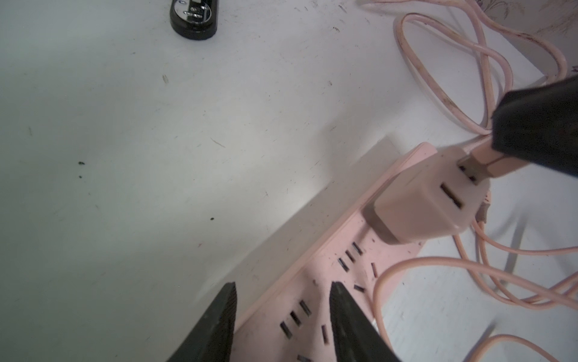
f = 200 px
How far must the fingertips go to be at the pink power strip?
1.6 centimeters
